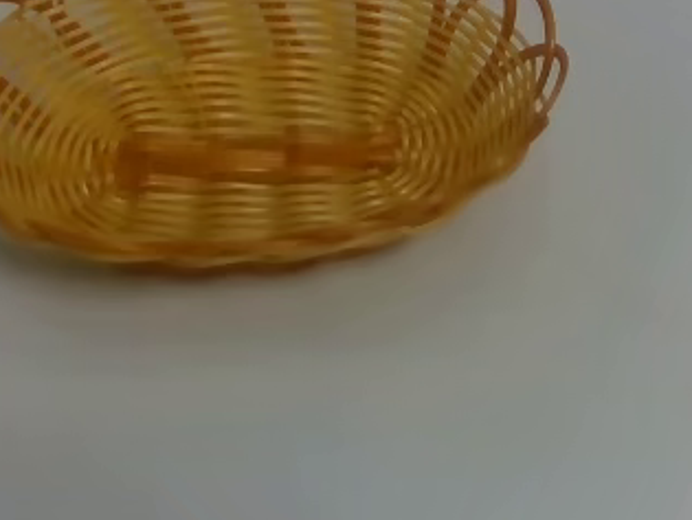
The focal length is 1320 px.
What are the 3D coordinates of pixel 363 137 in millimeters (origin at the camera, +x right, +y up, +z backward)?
(5, 37, -398)

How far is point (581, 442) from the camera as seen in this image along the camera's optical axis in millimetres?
357

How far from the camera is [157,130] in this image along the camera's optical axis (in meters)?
0.40

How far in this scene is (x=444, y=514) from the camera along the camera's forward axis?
34.4 centimetres

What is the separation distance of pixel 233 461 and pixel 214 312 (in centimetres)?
4.8

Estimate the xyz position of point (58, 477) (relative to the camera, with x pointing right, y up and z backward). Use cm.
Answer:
(-7.5, -5.7, -34.9)

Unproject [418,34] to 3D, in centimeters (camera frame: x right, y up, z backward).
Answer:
(2.2, 6.9, -40.4)

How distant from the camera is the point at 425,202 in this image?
37.9 cm

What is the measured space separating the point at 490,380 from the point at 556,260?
4.8cm

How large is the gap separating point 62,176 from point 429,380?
4.77 inches

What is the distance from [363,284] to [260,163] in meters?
0.05

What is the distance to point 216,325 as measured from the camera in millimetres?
378

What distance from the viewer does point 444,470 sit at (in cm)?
35.1

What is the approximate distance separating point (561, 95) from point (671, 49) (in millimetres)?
45

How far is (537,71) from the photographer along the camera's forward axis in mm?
389

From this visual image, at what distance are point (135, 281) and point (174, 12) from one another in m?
0.08

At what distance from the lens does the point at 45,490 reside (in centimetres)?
34.7

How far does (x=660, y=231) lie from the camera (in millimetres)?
400
